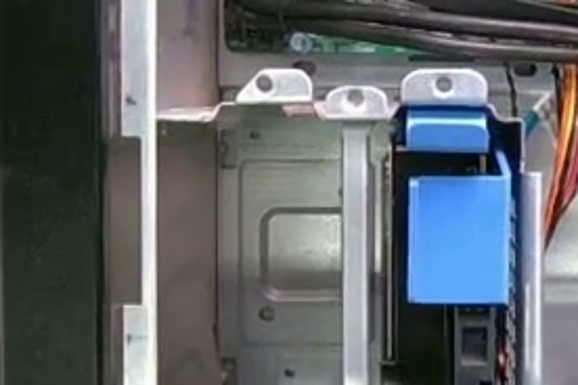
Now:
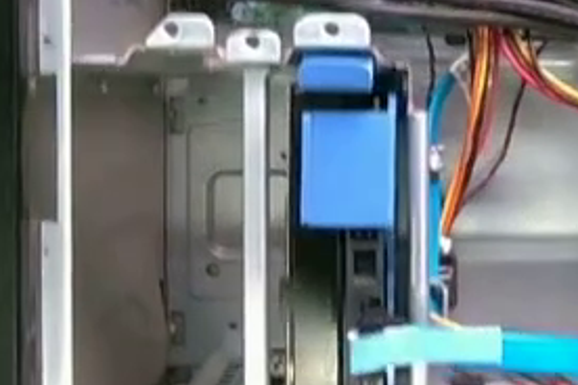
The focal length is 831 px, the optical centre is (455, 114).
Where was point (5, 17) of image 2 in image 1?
[84, 75]
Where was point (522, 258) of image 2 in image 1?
out of view
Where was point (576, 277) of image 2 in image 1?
out of view
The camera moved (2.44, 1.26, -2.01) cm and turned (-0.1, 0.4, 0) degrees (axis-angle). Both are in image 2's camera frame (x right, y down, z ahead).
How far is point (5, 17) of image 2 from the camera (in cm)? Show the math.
Match in image 1: (84, 75)
Lens distortion: small
Without the rotation = (84, 75) rotated by (0.1, -0.4, 0) degrees = (77, 73)
Disparity in x = 77 - 5 = 72 px
Pixels from centre = 77 - 455 = -378 px
Depth = (focal length * move right - pixels from centre * move ahead) / disparity = (831 * 2.44 - (-378) * (-2.01)) / 72 = (2027.64 - 759.78) / 72 = 1267.86 / 72 = 17.6 cm
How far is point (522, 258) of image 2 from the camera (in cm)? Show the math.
Match in image 1: out of view, so can't triangulate
Estimated depth ≈ 34.9 cm
